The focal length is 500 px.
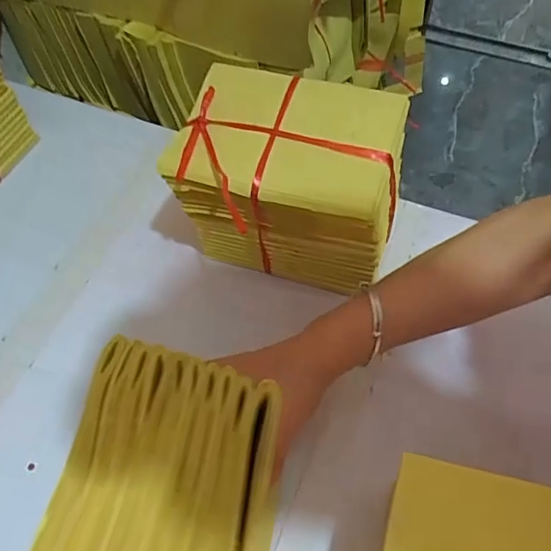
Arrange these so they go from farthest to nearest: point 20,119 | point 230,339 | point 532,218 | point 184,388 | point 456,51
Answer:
point 456,51
point 20,119
point 230,339
point 532,218
point 184,388

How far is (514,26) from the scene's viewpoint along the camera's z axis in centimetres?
242.2

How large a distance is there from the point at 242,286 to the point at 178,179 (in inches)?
5.30

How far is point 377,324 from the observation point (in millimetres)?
342

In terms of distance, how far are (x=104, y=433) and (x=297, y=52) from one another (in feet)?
1.78

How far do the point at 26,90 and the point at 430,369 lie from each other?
55.4 cm

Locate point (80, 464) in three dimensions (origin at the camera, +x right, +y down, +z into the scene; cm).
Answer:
(-8.3, 8.1, 21.3)

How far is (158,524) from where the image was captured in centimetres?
20.5

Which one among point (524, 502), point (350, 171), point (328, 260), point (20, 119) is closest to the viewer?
point (524, 502)

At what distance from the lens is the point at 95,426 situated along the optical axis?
224 mm

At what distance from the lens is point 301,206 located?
347 mm

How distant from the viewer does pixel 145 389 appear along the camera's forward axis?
235 mm

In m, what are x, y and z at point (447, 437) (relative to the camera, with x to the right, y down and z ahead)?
(0.143, 0.135, 0.416)

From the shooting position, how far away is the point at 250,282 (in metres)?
0.47

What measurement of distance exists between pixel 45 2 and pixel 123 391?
0.66 meters

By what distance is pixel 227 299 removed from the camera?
463 millimetres

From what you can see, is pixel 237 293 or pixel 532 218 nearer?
pixel 532 218

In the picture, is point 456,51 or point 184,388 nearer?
point 184,388

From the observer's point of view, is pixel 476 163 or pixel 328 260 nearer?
pixel 328 260

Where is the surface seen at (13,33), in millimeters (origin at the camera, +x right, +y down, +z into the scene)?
(-399, -368, 763)

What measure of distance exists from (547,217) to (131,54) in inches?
21.59

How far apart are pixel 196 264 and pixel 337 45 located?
472mm

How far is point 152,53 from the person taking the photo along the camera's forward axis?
2.072ft
